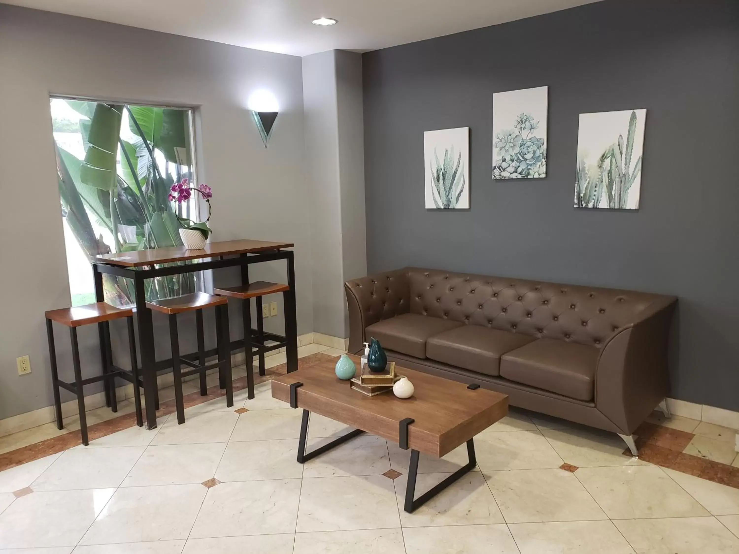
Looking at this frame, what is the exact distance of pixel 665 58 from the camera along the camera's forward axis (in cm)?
320

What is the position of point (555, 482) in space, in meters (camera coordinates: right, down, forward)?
(0.91, 1.01, 2.71)

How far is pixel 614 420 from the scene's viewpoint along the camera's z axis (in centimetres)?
290

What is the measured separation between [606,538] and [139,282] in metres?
2.73

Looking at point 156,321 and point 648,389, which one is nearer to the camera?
point 648,389

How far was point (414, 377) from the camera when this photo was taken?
2.94 meters

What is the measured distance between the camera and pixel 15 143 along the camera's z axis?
10.7 ft

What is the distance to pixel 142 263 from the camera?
321cm

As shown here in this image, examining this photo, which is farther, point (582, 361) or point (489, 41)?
point (489, 41)

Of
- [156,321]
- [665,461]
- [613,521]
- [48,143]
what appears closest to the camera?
[613,521]

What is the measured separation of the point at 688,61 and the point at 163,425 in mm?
3776

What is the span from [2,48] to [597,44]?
3.53 metres

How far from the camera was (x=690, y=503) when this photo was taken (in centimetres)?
251

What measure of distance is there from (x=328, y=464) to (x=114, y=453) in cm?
123

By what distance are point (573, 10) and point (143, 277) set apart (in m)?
3.12

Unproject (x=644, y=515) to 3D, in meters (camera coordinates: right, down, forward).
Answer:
(1.21, 1.05, 2.43)

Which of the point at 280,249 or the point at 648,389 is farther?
the point at 280,249

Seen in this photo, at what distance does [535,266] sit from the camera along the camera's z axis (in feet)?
12.8

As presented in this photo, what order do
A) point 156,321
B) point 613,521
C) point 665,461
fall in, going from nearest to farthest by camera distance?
point 613,521 < point 665,461 < point 156,321

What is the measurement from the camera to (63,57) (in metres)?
3.40

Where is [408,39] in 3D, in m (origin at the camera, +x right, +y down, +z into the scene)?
(0.30, -1.83, 4.26)

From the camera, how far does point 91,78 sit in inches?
139

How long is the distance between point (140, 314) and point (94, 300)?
0.70m
